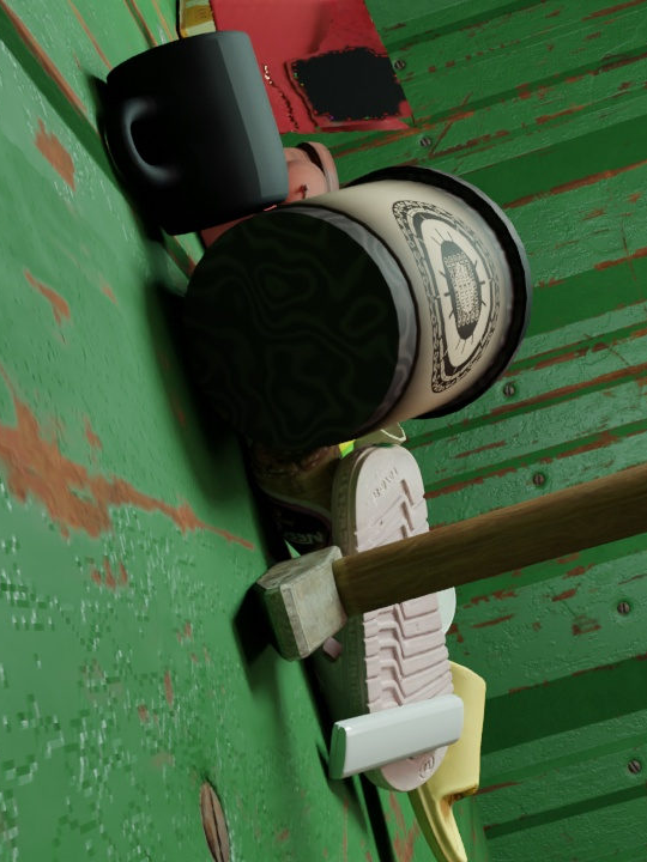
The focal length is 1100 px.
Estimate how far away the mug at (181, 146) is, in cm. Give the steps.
Endpoints: (163, 45), (218, 226)
Physical size ≈ 10.6 cm
Size in pixels = √((218 - 163)² + (226 - 45)²) = 189 px
Distance = focal length · physical size / size in pixels = 1100 · 10.6 / 189 = 61.7 cm
